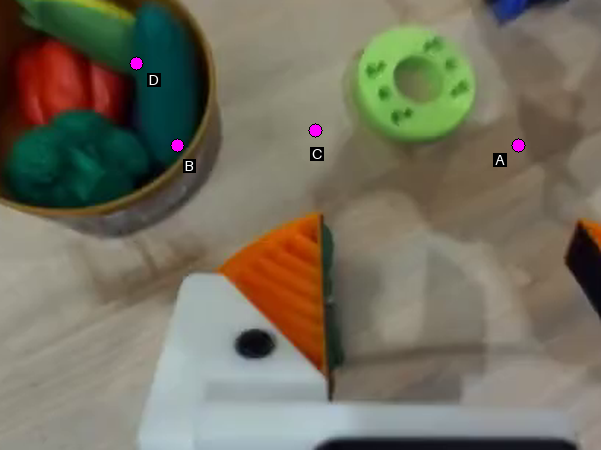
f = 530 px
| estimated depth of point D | 27.7 cm |
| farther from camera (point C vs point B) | point C |
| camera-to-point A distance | 39.7 cm |
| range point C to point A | 15.6 cm |
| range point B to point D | 4.6 cm |
